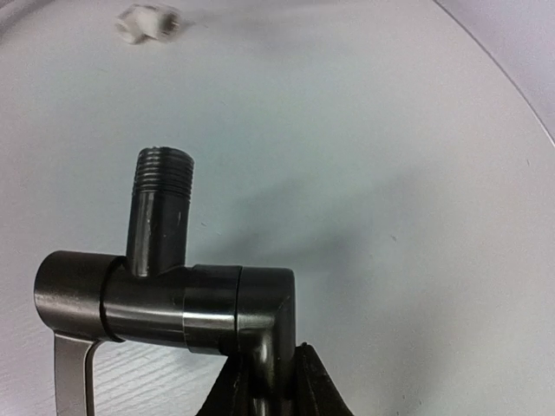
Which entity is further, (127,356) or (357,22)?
(357,22)

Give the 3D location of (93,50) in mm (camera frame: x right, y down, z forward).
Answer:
(-202, -179, 264)

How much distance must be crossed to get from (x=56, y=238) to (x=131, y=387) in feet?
0.41

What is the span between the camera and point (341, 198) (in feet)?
0.73

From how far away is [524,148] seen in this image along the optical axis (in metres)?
0.27

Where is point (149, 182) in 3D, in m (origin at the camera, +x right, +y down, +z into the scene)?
(-0.037, -0.008, 0.085)

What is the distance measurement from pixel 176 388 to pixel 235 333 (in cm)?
13.8

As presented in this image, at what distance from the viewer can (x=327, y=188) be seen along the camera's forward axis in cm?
22.5

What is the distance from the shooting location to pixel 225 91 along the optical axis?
250 millimetres

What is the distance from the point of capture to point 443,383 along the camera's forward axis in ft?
0.58

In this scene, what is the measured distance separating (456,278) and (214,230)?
0.20 metres

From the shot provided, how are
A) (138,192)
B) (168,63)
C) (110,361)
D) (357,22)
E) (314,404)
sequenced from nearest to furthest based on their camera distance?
(314,404) < (138,192) < (110,361) < (168,63) < (357,22)

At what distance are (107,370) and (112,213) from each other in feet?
0.38

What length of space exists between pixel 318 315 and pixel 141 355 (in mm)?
124

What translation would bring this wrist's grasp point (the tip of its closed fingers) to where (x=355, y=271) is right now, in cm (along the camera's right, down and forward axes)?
(5.7, -0.6, 11.0)

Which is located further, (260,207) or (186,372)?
(260,207)

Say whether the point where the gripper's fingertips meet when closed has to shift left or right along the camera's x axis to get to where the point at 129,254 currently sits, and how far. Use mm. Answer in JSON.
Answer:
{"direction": "left", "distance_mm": 45}

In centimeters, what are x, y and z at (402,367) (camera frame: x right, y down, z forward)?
(9.5, 11.5, 18.2)

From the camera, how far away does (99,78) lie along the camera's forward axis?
0.25 metres

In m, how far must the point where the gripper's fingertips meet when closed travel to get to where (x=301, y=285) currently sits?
0.11

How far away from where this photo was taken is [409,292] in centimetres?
20.1

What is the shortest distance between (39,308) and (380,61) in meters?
0.34

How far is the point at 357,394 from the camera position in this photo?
0.17 metres

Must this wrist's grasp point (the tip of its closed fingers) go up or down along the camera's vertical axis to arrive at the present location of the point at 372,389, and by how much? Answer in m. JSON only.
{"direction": "down", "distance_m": 0.076}

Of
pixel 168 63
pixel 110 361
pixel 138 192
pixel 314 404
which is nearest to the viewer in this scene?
pixel 314 404

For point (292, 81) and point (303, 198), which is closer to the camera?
point (303, 198)

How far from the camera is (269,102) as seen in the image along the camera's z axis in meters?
0.25
